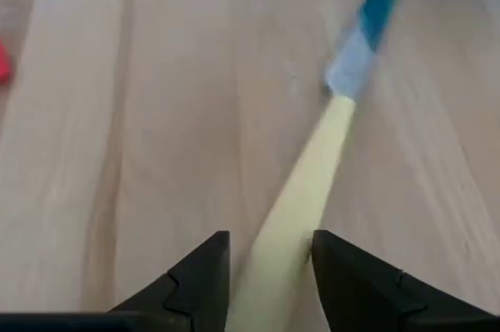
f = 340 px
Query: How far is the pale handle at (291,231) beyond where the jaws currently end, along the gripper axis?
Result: 0.010 meters
